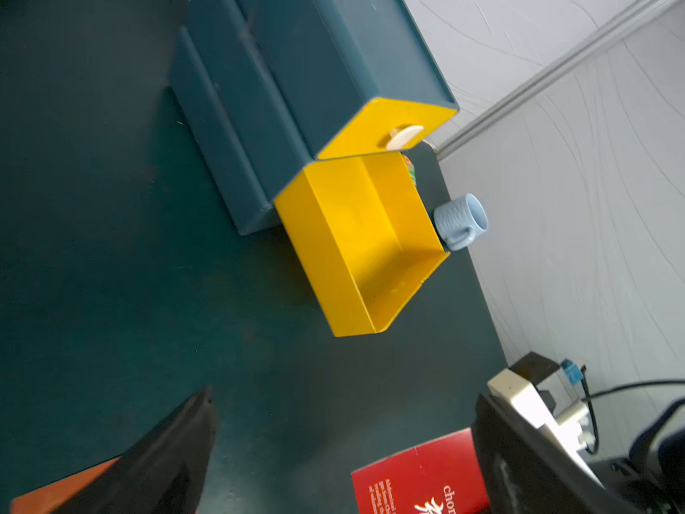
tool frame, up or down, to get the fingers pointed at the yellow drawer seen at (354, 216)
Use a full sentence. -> In gripper coordinates, the vertical direction toward the yellow drawer seen at (354, 216) is down.
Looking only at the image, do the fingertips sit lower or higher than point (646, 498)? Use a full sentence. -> In the image, the fingertips appear higher than point (646, 498).
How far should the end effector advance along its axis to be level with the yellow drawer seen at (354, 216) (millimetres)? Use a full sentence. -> The axial distance from the jaws to the yellow drawer seen at (354, 216) is 289 millimetres.
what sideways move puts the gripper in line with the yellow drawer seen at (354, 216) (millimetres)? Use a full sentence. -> The sideways correction needed to align the end effector with the yellow drawer seen at (354, 216) is 10 millimetres to the right.
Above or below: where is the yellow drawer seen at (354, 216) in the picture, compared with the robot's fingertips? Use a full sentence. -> In the picture, the yellow drawer seen at (354, 216) is above the robot's fingertips.
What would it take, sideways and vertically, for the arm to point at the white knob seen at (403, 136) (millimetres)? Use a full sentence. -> Lining up the fingers on the white knob seen at (403, 136) means moving them 58 millimetres to the right and 53 millimetres up.
